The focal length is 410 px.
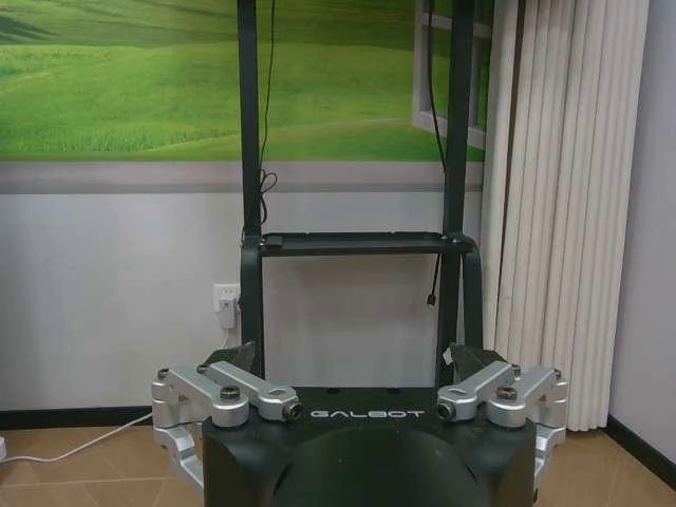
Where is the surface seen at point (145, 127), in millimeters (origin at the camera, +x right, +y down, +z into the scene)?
(-494, -340, 1087)

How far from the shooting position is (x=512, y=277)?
108.1 cm

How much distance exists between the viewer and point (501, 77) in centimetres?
100.2

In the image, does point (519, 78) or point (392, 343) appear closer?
point (519, 78)

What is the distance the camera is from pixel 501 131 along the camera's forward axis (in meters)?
1.021

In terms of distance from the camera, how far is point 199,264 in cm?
116.6

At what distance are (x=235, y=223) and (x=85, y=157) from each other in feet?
1.396

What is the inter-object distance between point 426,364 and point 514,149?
0.673 m

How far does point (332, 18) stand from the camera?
1068 millimetres

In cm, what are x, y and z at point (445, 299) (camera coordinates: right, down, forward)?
(30.2, 11.7, 111.0)

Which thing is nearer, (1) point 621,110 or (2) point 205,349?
(1) point 621,110

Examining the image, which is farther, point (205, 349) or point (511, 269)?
point (205, 349)

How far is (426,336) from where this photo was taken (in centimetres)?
125.8

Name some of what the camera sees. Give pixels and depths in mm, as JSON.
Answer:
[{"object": "black TV stand", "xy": [359, 246], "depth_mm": 894}]

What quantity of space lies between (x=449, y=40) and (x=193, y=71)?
68.0 centimetres

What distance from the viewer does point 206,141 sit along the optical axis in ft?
3.623

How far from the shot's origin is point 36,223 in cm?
111.3

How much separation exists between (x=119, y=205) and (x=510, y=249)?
1048 millimetres
